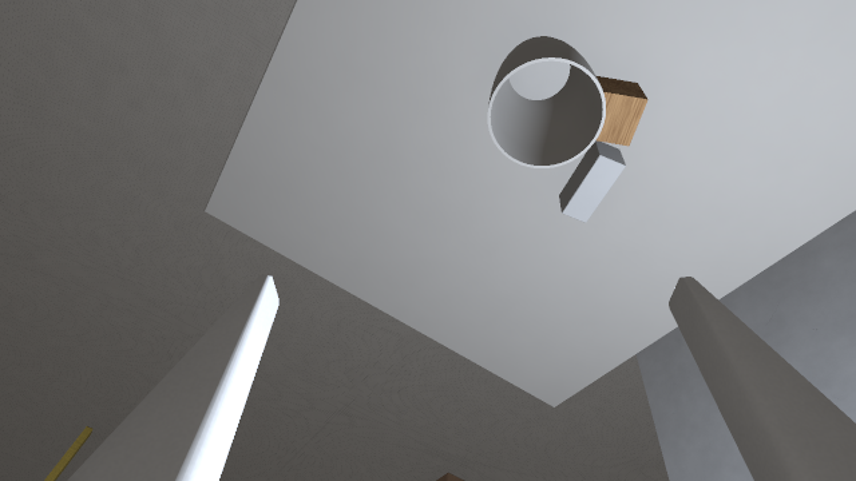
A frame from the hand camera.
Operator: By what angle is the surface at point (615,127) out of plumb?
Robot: Roughly 90 deg
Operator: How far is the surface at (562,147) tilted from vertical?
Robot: Roughly 2 deg
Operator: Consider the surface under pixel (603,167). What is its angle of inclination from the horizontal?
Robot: Roughly 1 deg
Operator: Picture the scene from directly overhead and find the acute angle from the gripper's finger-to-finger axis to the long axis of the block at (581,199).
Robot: Roughly 69 deg
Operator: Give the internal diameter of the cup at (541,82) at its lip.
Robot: Roughly 8.5 cm
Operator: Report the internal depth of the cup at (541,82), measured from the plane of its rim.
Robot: Roughly 11.8 cm
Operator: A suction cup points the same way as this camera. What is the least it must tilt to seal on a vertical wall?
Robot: Roughly 53 deg
